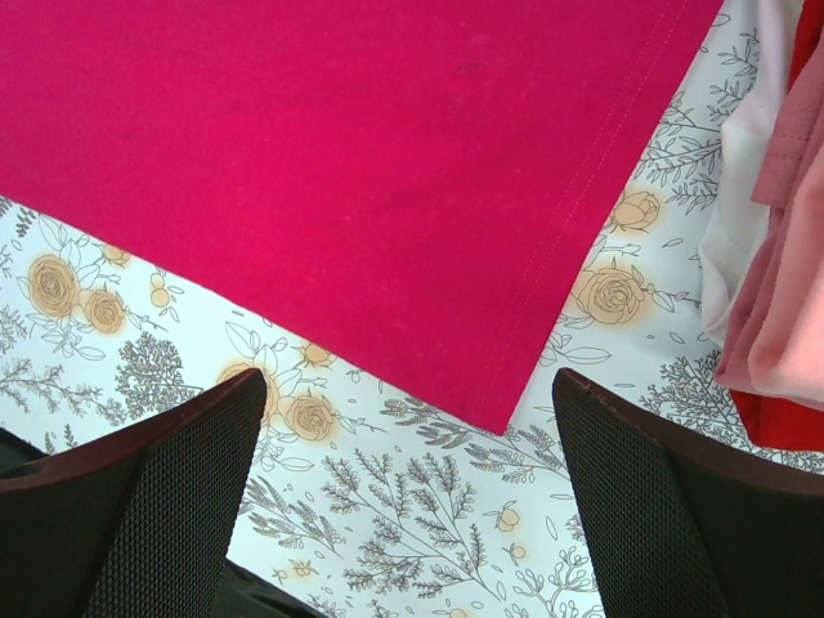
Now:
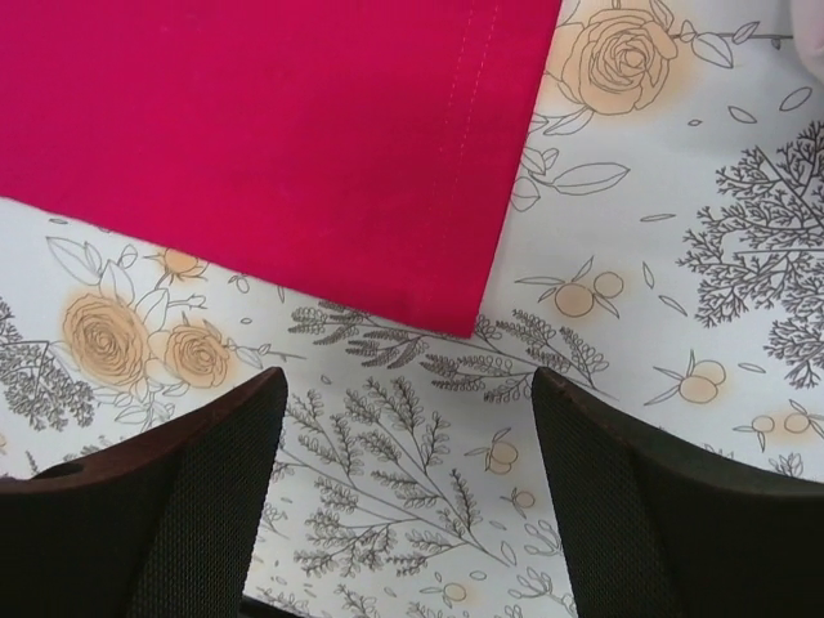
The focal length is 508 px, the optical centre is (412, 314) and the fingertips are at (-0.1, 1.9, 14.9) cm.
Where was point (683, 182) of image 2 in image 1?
[641, 368]
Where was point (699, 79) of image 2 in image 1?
[655, 314]
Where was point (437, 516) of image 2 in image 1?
[455, 556]
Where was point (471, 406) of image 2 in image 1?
[493, 482]
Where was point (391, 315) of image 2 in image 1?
[452, 414]
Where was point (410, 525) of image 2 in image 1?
[435, 560]
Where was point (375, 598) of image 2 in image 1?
[397, 613]
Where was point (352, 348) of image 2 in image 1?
[420, 431]
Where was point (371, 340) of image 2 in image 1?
[434, 428]
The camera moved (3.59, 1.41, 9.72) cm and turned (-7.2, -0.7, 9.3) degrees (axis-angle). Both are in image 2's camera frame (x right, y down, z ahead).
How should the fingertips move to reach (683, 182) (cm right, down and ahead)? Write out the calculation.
In image 1: (641, 368)
Lens distortion: small
Without the rotation = (641, 368) rotated by (7.2, 0.7, -9.3) degrees = (649, 266)
Shift in y = 266 − 182 = 84 px
Pixels from centre = 266 − 314 = -48 px
Depth = (focal length × move down − pixels from centre × move ahead) / shift = (508 × 1.41 − (-48) × 9.72) / 84 = (716.28 − (-466.56)) / 84 = 1182.84 / 84 = 14.1 cm
Right of the camera = (x − centre x) × depth / focal length = (683 − 412) × 14.1 / 508 = 7.5 cm
Down from the camera = (y − centre y) × depth / focal length = (182 − 314) × 14.1 / 508 = -3.7 cm
From the fingertips = (right, down, depth) − fingertips = (7.5, -3.7, 14.1) − (-0.1, 1.9, 14.9) = (7.6, -5.6, -0.8) cm
Between the fingers? no
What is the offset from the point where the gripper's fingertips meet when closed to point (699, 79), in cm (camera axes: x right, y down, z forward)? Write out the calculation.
In image 1: (655, 314)
Lens distortion: small
Without the rotation = (655, 314) rotated by (7.2, 0.7, -9.3) degrees = (657, 209)
Shift in y = 209 − 79 = 130 px
Pixels from centre = 209 − 314 = -105 px
Depth = (focal length × move down − pixels from centre × move ahead) / shift = (508 × 1.41 − (-105) × 9.72) / 130 = (716.28 − (-1020.6)) / 130 = 1736.88 / 130 = 13.4 cm
Right of the camera ≈ 7.7 cm
Down from the camera ≈ -6.3 cm
From the fingertips = (right, down, depth) − fingertips = (7.7, -6.3, 13.4) − (-0.1, 1.9, 14.9) = (7.8, -8.2, -1.5) cm
Between the fingers? no
